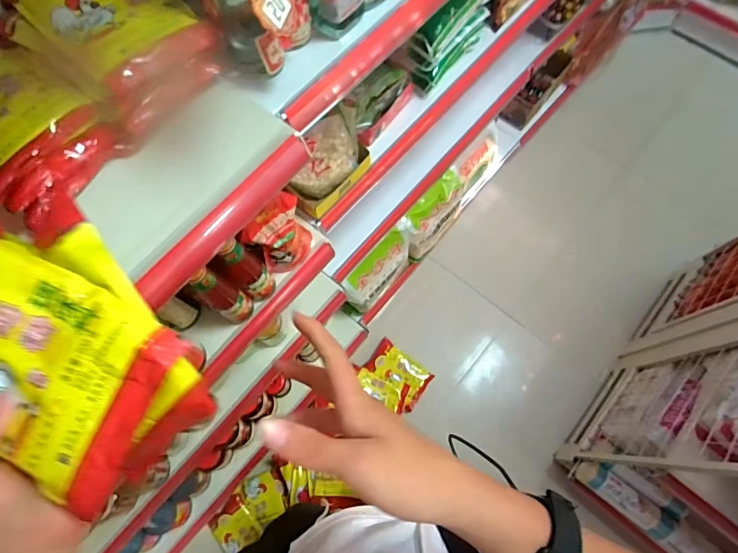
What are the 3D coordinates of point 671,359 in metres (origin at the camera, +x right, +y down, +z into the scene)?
(0.845, 0.233, 1.201)

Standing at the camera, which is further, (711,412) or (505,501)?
(711,412)

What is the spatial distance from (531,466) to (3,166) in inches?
58.76

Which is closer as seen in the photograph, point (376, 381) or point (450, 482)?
point (450, 482)

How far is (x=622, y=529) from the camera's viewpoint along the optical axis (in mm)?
1205

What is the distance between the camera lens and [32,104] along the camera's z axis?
0.44 m

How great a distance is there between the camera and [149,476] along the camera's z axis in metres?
0.91

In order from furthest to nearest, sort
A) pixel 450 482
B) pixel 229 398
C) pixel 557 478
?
pixel 557 478 > pixel 229 398 > pixel 450 482

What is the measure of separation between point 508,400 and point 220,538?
1.01 metres

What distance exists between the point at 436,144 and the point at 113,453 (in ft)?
3.88

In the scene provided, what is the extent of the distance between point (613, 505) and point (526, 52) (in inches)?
55.52

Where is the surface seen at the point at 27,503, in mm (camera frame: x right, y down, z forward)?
(-236, 157, 297)

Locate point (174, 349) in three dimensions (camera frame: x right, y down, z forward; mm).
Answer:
(-129, 49, 286)

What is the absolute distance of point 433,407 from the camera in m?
1.64

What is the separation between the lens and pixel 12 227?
43.4 cm

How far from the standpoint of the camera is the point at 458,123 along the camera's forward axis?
4.378ft

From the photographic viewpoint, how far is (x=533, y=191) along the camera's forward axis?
2100 millimetres

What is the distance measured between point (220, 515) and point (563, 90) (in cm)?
202.8

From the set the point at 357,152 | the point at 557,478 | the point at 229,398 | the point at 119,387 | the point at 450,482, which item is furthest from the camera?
the point at 557,478

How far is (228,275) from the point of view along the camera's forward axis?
652 millimetres

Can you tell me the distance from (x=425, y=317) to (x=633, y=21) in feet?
5.69

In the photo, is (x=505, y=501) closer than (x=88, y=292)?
Yes

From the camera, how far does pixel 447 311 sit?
5.588 feet
